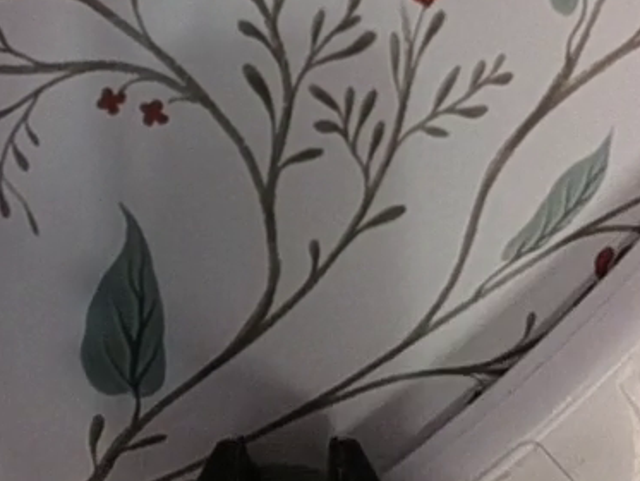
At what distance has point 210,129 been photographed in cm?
8.3

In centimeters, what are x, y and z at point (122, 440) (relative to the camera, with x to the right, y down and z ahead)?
(-3.4, 3.6, 9.6)

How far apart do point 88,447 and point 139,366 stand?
0.067 ft

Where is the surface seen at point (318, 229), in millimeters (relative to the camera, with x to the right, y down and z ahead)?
(0, -2, 90)

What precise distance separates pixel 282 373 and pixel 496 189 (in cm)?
4.7

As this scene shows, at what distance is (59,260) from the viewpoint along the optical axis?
85mm

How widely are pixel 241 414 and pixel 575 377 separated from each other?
56mm

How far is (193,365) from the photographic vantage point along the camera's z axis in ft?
0.306

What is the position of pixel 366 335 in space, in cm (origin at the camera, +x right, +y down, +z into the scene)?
(0.8, 1.6, 9.7)

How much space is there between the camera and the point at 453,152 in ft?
0.296

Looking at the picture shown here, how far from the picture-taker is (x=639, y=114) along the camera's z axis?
0.094 metres

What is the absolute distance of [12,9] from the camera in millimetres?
73

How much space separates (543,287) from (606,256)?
0.015 meters

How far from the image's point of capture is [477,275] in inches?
3.83

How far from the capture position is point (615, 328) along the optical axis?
0.294 feet

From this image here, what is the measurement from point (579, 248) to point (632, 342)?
2.1 centimetres

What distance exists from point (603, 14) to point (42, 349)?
11.1 cm

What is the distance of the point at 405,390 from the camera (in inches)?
4.00
